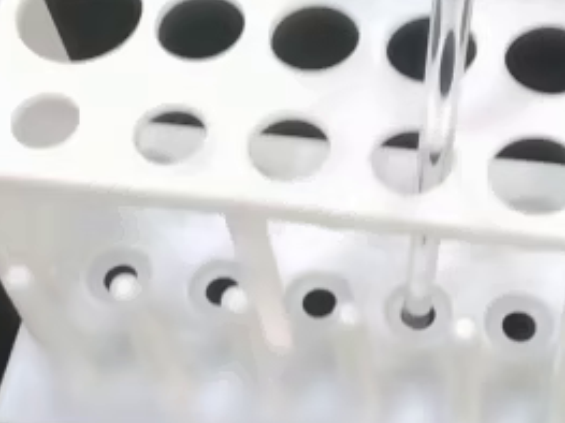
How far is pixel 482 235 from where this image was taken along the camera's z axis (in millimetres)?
285

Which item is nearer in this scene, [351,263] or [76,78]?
[76,78]

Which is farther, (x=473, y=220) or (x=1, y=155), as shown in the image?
(x=1, y=155)

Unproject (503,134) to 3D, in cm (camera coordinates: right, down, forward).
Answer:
(5.0, -1.8, 29.5)

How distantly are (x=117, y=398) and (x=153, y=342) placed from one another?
39mm

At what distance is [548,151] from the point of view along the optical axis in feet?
1.31

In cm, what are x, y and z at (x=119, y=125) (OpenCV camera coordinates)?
(-3.8, -2.0, 30.9)

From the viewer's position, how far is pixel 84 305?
1.231 feet

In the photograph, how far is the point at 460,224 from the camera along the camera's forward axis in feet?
0.93

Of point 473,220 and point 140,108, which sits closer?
point 473,220

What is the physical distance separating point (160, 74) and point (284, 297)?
8.8cm

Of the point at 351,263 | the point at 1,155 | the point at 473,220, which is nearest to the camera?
the point at 473,220

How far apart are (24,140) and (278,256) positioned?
0.315 ft

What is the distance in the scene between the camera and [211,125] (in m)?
0.31

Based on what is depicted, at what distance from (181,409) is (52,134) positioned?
0.09m

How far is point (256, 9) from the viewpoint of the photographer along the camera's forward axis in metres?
0.32

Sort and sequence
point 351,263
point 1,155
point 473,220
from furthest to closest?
1. point 351,263
2. point 1,155
3. point 473,220

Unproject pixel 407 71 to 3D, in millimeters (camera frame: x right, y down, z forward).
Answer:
(30, -34, 316)

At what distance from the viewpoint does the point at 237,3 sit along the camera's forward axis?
32.4 centimetres

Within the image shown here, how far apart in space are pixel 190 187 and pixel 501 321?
0.11 m

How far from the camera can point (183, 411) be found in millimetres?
359

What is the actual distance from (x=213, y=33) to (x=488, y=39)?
0.260 feet

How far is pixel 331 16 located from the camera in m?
0.34
